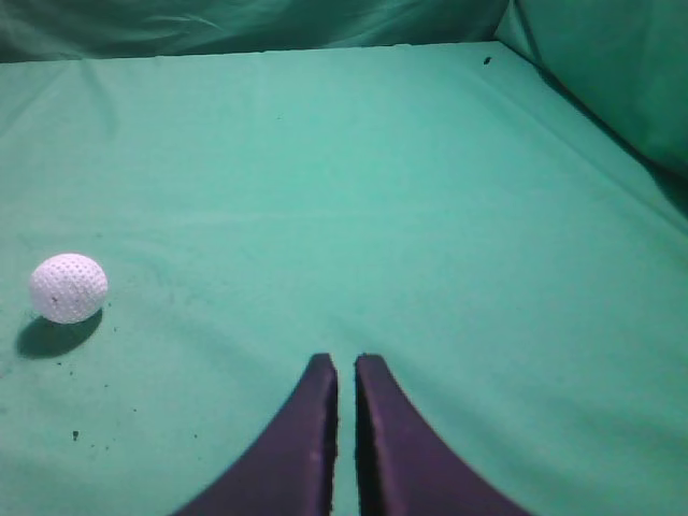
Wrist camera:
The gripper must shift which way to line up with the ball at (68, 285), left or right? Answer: I'm going with left.
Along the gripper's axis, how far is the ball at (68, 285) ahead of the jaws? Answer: 150 millimeters.
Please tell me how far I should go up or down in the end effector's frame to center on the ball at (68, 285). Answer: Move 66 millimeters down.
